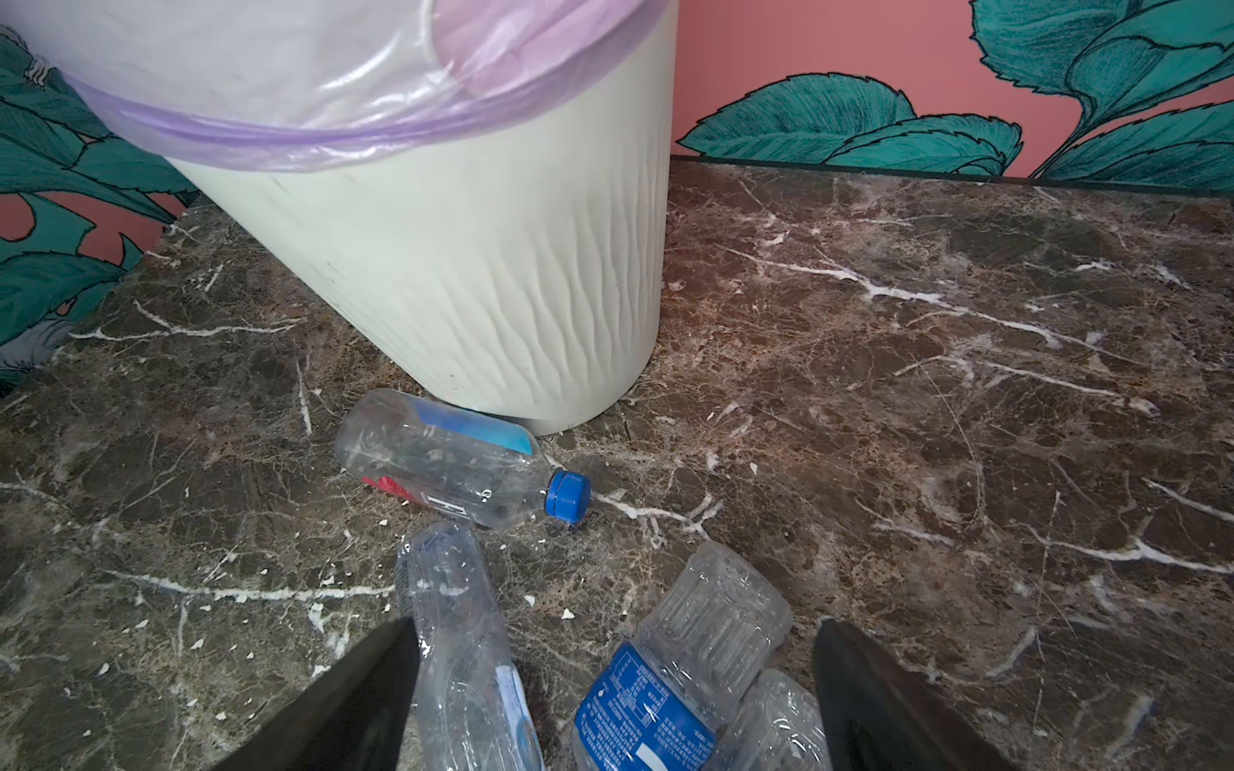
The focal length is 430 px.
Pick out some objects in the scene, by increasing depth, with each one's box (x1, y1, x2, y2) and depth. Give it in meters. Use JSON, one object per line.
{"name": "white trash bin", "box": [55, 0, 677, 434], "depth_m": 0.181}
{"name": "clear plastic bottle", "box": [705, 669, 832, 771], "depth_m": 0.205}
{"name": "clear plastic bottle", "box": [573, 541, 792, 771], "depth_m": 0.209}
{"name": "clear plastic bottle", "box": [395, 521, 544, 771], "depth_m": 0.230}
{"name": "clear plastic bottle", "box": [334, 389, 591, 530], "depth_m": 0.279}

